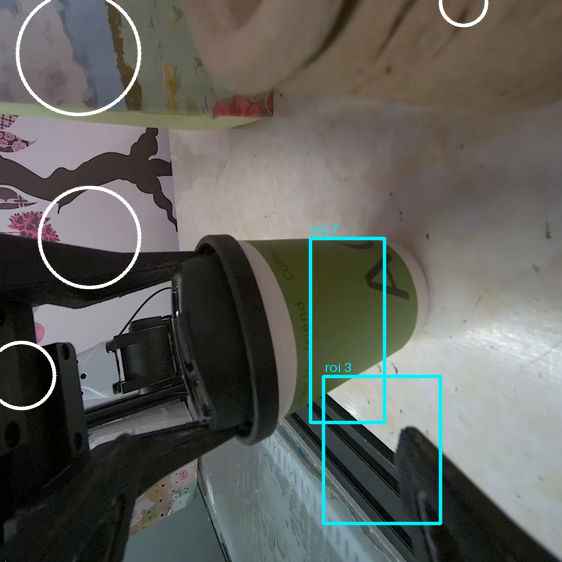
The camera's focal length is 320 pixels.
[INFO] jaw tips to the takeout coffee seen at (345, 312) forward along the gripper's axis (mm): 50
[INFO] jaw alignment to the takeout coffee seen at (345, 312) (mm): right by 35; up by 11
